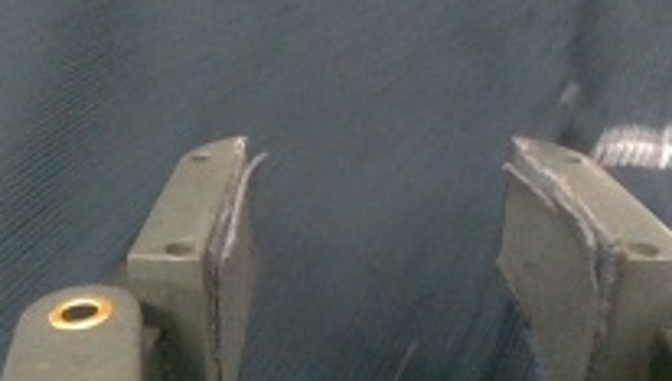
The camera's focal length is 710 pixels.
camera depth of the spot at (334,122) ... 19.2 cm
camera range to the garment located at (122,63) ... 20.3 cm
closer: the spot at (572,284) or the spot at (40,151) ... the spot at (572,284)
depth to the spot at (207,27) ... 21.0 cm
